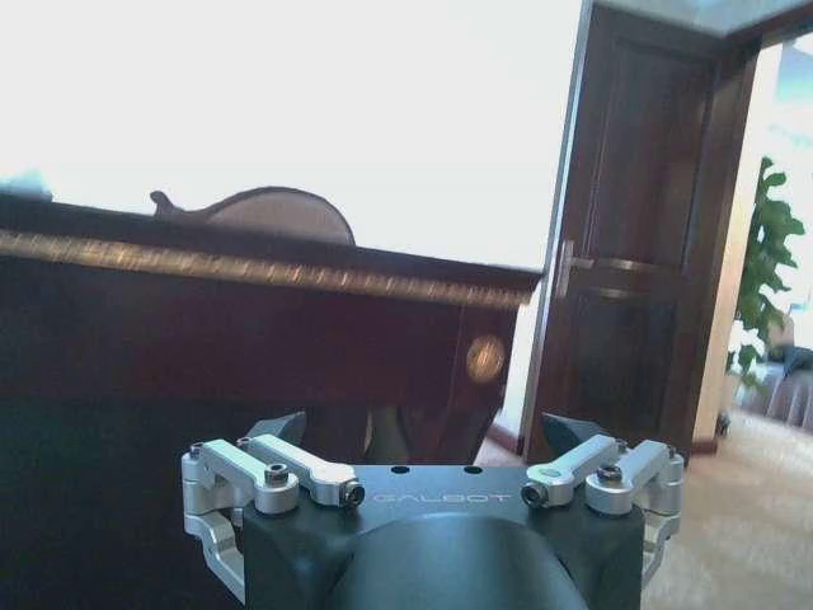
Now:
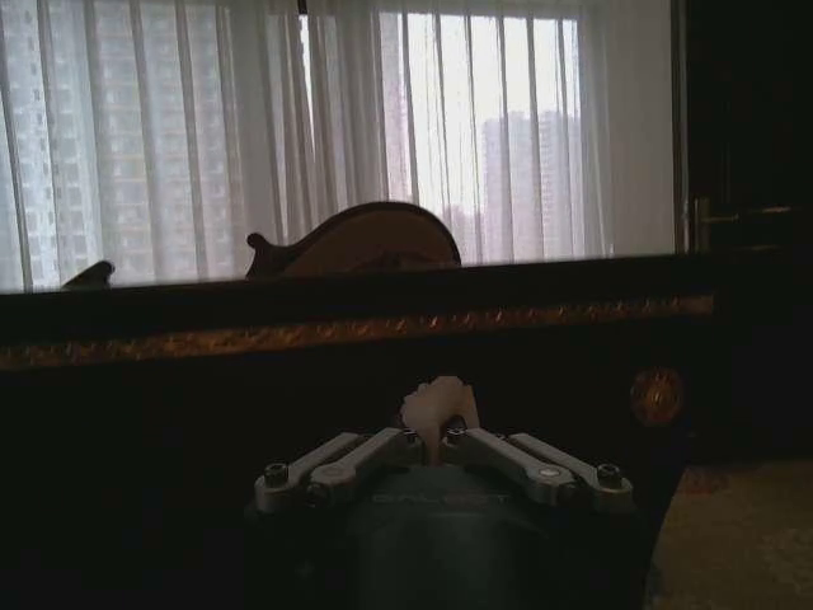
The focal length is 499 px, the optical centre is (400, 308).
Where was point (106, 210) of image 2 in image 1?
out of view
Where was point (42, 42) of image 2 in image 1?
out of view
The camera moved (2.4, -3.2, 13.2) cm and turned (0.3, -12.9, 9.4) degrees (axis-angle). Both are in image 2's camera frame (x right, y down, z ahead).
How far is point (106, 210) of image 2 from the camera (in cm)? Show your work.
In image 1: out of view, so can't triangulate
Depth by eye ~ 229.8 cm
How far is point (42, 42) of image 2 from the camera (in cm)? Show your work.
In image 1: out of view, so can't triangulate
Depth by eye ~ 221.5 cm
